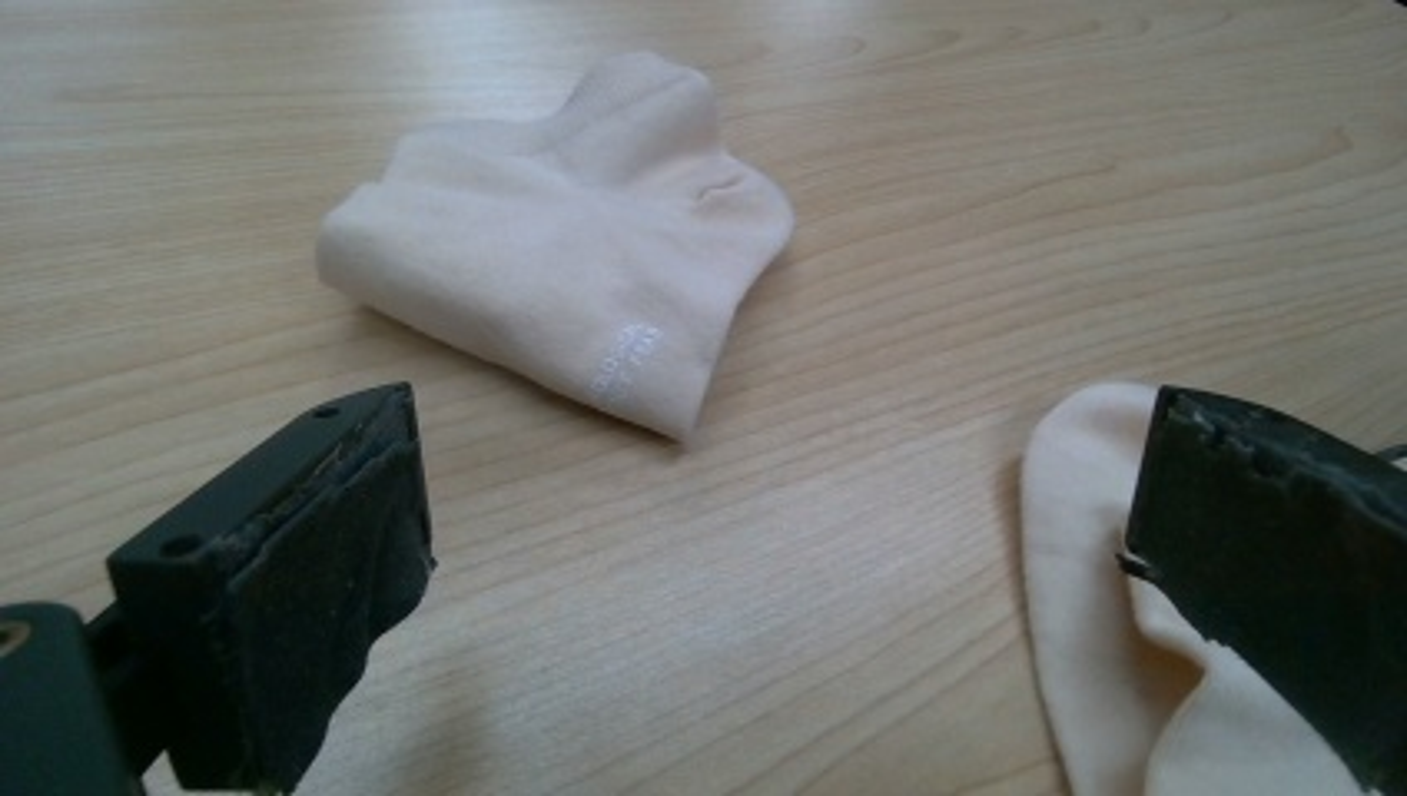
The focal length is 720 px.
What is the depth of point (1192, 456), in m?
0.08
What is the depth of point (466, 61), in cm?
22.8
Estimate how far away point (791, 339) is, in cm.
17.4
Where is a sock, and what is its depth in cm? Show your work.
Position in the image: (565, 240)
Endpoints: (419, 131), (746, 294)
Apparent size = sqrt((746 - 419)^2 + (294 - 131)^2) = 365 px
True size: about 8.4 cm
Distance from the camera = focal length * true size / apparent size = 720 * 8.4 / 365 = 16.6 cm
